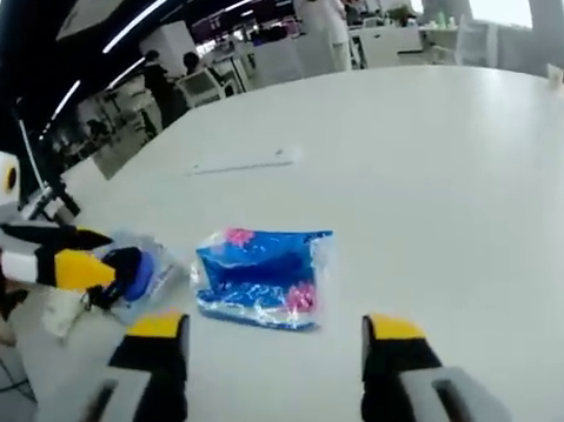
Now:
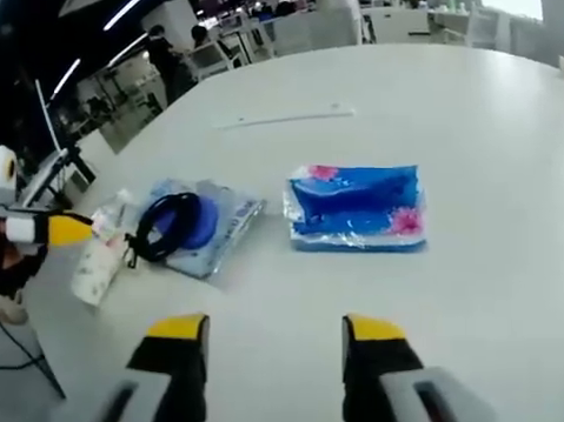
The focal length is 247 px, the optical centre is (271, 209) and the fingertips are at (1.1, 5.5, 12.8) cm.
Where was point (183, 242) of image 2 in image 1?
[124, 293]
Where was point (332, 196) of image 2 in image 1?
[233, 268]
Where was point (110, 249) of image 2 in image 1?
[71, 292]
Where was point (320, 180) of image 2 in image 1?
[234, 246]
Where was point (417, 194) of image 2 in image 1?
[314, 270]
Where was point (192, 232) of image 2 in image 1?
[131, 285]
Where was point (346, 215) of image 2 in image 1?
[248, 286]
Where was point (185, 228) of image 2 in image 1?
[127, 280]
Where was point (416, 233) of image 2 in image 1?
[311, 311]
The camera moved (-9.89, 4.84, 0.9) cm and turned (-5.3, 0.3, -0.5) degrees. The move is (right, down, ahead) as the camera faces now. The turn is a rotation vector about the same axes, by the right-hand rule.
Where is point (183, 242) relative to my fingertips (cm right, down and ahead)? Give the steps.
Same point in image 1: (124, 293)
Lens distortion: too large to triangulate
Depth by eye ≈ 27.5 cm
Right of the camera ≈ -10.4 cm
Down from the camera ≈ 3.9 cm
Offset = (right, down, depth) - fingertips = (-10.4, 3.9, 27.5) - (1.1, 5.5, 12.8) = (-11.5, -1.6, 14.7) cm
Between the fingers? no
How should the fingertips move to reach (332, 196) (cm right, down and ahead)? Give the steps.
Same point in image 1: (233, 268)
Lens distortion: small
Corrected for the turn = (233, 268) rotated by (5.3, -0.3, 0.5) degrees = (232, 244)
Shift in x = 232 - 332 = -100 px
Pixels from centre = 232 - 271 = -39 px
Depth = (focal length * move right - pixels from centre * move ahead) / shift = (247 * (-9.89) - (-39) * 0.9) / (-100) = (-2442.83 - (-35.1)) / (-100) = -2407.73 / (-100) = 24.1 cm
Right of the camera = (x - centre x) * depth / focal length = (332 - 271) * 24.1 / 247 = 6.0 cm
Down from the camera = (y - centre y) * depth / focal length = (196 - 209) * 24.1 / 247 = -1.3 cm
Offset = (right, down, depth) - fingertips = (6.0, -1.3, 24.1) - (1.1, 5.5, 12.8) = (4.9, -6.8, 11.3) cm
Between the fingers? no
